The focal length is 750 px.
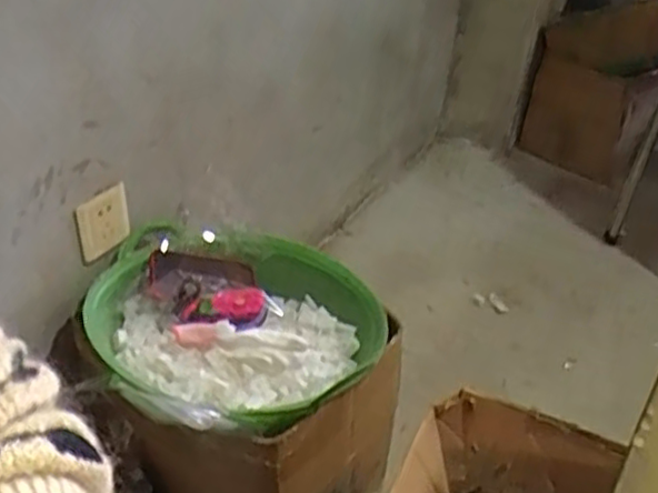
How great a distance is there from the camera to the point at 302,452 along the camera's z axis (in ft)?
2.965

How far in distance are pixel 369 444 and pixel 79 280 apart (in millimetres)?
472

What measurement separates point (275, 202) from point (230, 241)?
43.2 centimetres

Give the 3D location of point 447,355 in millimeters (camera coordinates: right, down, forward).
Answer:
(239, 221, 1508)

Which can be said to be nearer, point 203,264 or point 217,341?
point 217,341

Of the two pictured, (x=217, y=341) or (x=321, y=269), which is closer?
(x=217, y=341)

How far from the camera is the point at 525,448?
92.6 centimetres

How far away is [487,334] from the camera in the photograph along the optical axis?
1.524 metres

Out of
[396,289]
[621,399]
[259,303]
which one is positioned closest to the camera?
[259,303]

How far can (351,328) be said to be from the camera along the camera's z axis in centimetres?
109.2

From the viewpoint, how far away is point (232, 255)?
1.194m

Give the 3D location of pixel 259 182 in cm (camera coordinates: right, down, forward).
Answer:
(-13.9, -12.8, 151.0)

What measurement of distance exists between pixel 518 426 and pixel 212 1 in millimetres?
814

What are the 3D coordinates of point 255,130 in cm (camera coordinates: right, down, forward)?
(-14.0, -22.1, 143.8)

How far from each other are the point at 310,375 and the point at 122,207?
1.188 ft

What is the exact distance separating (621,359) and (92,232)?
3.282ft

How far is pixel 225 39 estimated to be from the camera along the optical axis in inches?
51.17

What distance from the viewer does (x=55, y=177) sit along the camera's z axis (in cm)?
95.5

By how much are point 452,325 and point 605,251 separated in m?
0.477

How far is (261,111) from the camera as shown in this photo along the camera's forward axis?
141.2cm

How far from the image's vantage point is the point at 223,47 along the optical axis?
1288mm

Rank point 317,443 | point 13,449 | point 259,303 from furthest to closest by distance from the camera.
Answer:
point 259,303
point 317,443
point 13,449
